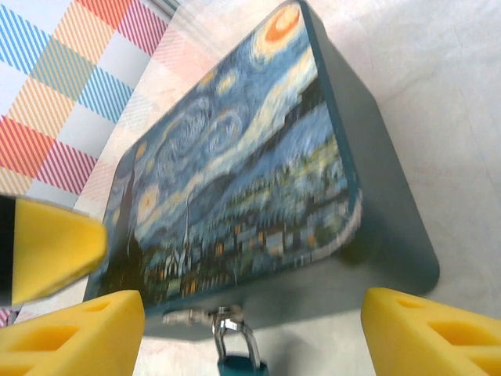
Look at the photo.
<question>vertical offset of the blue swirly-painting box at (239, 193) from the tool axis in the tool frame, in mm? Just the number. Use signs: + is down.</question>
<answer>-21</answer>
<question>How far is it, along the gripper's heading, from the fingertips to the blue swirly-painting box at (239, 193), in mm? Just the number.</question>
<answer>33</answer>
